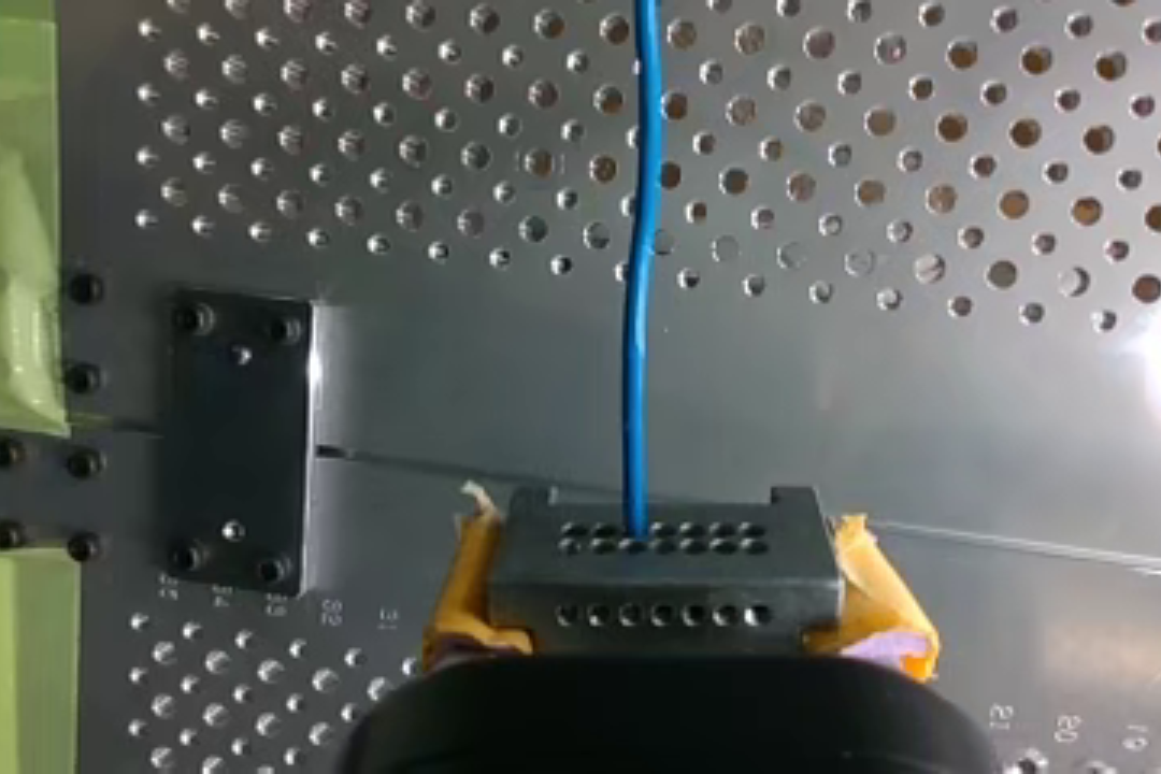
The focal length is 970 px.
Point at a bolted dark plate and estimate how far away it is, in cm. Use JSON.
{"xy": [237, 436], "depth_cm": 32.3}
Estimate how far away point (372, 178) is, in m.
0.306
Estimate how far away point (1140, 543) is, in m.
0.288
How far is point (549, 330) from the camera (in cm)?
30.5
